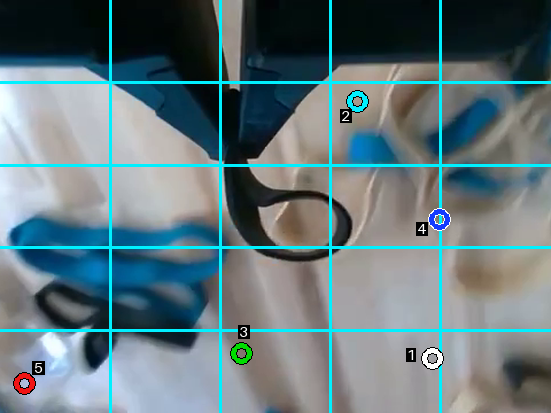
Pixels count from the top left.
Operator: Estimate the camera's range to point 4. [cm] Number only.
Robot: 20.7
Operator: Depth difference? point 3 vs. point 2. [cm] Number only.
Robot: 11.0
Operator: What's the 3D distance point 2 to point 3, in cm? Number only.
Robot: 21.5
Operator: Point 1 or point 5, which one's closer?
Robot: point 1
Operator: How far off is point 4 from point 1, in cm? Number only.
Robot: 11.3
